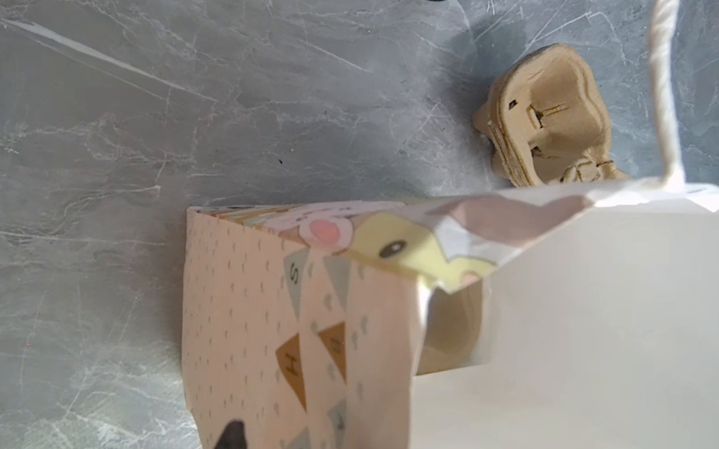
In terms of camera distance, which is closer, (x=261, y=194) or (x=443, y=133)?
(x=261, y=194)

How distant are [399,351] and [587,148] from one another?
38.8 centimetres

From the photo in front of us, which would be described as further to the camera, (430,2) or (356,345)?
(430,2)

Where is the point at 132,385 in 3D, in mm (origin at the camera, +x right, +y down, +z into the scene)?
(-150, 98, 296)

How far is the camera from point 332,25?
35.3 cm

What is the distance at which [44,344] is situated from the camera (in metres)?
0.271

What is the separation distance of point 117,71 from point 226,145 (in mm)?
84

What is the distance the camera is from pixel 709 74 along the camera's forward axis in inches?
22.65

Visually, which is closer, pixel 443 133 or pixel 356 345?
pixel 356 345

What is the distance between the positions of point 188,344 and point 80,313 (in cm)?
7.4

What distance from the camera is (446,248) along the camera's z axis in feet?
0.279

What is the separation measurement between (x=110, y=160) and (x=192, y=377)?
141 millimetres

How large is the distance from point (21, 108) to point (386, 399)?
29.4 centimetres

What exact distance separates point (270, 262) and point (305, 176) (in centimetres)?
21.7

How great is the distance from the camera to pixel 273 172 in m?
0.335

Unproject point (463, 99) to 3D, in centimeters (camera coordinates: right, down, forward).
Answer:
(9.0, -10.6, 41.3)

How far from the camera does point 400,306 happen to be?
0.077m

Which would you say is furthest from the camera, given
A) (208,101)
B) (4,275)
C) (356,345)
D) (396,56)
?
(396,56)

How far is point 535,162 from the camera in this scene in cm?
41.6

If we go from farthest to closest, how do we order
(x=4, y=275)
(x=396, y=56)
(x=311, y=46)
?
(x=396, y=56)
(x=311, y=46)
(x=4, y=275)

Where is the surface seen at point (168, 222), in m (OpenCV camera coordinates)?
(-0.131, -0.002, 0.302)

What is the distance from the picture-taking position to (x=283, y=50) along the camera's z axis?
0.335 metres

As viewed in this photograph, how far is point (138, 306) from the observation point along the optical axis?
295 mm
